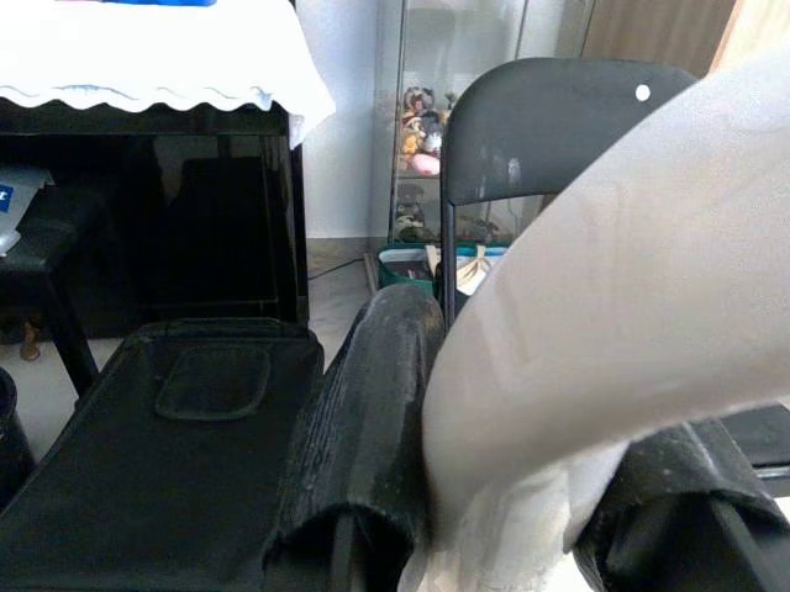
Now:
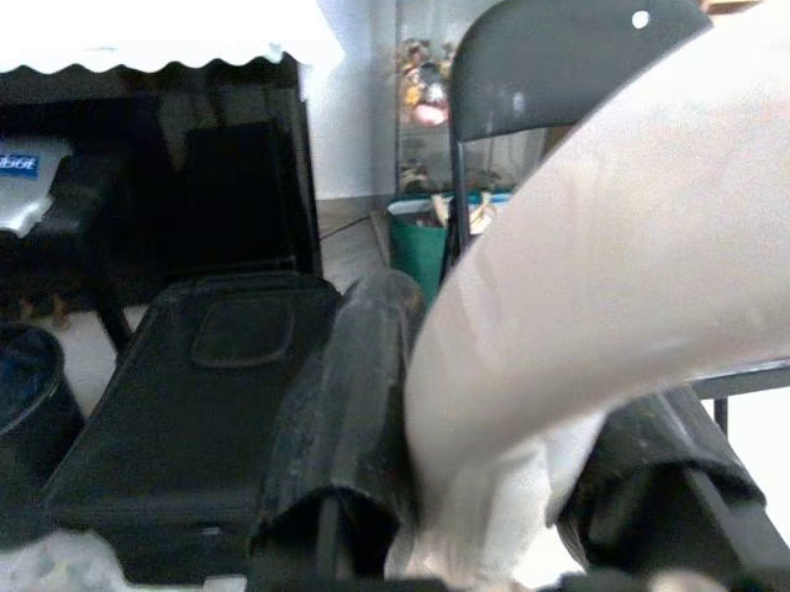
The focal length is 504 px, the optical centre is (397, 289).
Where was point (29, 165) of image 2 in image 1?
[1, 196]
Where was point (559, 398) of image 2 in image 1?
moved
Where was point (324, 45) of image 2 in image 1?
[316, 96]
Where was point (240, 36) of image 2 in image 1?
[230, 82]
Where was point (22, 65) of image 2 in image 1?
[1, 97]
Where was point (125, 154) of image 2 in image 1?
[108, 188]
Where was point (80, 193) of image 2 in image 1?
[54, 227]
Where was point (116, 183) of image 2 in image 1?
[95, 217]
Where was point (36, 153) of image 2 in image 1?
[11, 184]
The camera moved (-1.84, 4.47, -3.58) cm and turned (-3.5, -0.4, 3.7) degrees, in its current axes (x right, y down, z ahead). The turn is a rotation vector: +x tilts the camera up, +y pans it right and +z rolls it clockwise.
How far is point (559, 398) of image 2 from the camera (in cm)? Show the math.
Same point in image 1: it moved, so can't triangulate
Estimated depth ≈ 6.3 cm
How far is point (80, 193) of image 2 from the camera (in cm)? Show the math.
Same point in image 1: (54, 227)
Lens distortion: small
Corrected for the turn = (54, 227) rotated by (3.5, 0.4, -3.7) degrees = (52, 218)
Disparity in x = 52 − 80 = -28 px
Pixels from centre = 52 − 397 = -345 px
Depth = (focal length × move right − pixels from centre × move ahead) ÷ disparity = (504 × (-1.84) − (-345) × (-3.58)) ÷ (-28) = (-927.36 − 1235.1) ÷ (-28) = -2162.46 ÷ (-28) = 77.2 cm
